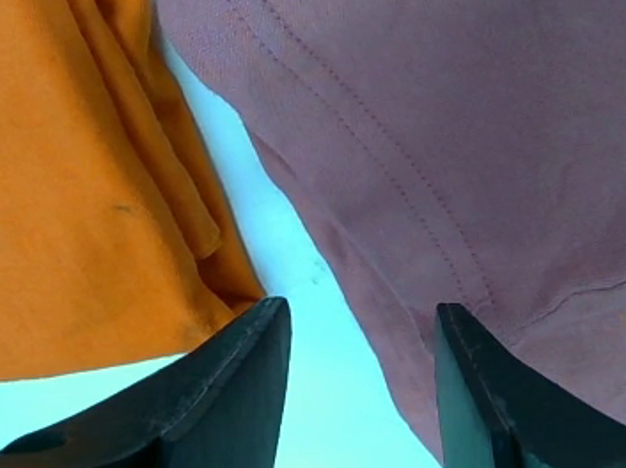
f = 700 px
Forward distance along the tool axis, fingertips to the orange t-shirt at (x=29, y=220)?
3.1 cm.
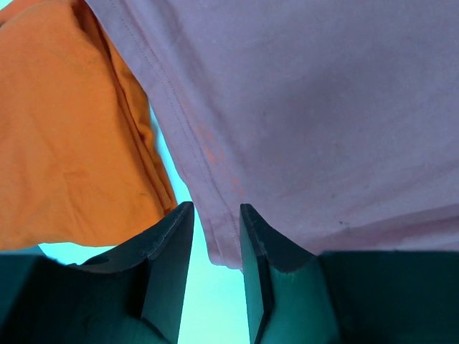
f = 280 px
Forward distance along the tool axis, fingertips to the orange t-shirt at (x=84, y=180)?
7.4 cm.
